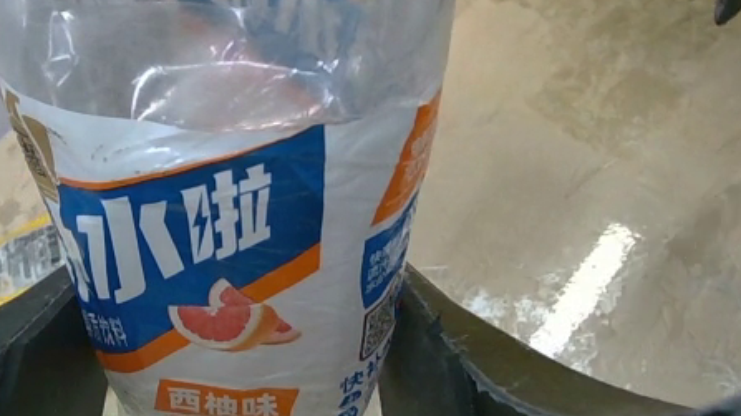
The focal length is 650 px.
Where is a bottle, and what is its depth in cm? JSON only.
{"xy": [183, 154], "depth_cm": 7.6}
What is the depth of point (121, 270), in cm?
8.9
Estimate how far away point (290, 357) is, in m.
0.10
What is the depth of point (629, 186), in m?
0.41
